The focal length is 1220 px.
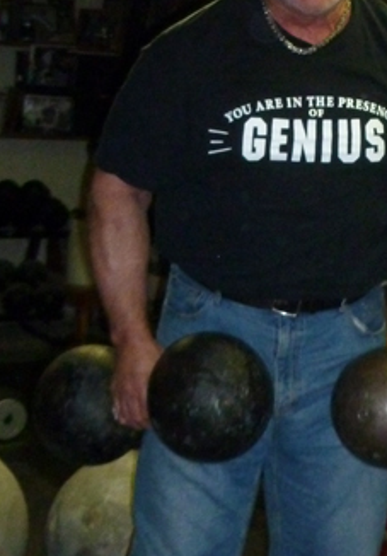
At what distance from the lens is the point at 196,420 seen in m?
1.77

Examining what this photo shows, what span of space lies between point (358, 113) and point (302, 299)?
29cm

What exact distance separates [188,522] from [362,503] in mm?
270

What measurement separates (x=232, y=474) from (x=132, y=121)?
1.85ft

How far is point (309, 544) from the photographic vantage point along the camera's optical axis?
6.22ft

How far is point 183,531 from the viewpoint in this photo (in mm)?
1849

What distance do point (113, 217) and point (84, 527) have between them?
153 centimetres

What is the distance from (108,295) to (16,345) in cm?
541

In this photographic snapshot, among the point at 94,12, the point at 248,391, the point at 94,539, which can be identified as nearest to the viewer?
the point at 248,391

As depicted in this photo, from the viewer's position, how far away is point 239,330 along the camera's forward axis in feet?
6.22

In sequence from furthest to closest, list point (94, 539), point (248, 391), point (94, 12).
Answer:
point (94, 12)
point (94, 539)
point (248, 391)

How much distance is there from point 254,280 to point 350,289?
0.16 m

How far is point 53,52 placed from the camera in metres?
7.52

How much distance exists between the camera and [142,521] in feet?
6.22

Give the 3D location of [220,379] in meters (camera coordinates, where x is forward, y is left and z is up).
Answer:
(1.76, -0.04, -0.15)

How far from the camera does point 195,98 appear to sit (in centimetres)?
183

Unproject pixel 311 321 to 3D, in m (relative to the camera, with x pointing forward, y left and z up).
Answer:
(1.90, -0.18, -0.07)

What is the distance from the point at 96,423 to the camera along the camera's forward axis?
2.05 m

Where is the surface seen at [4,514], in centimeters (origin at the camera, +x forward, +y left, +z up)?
(329, 51, -64)

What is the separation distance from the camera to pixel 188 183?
1.89 meters

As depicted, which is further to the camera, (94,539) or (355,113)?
(94,539)

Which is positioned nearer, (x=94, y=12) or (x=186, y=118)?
(x=186, y=118)

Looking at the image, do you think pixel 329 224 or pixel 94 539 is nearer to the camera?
pixel 329 224
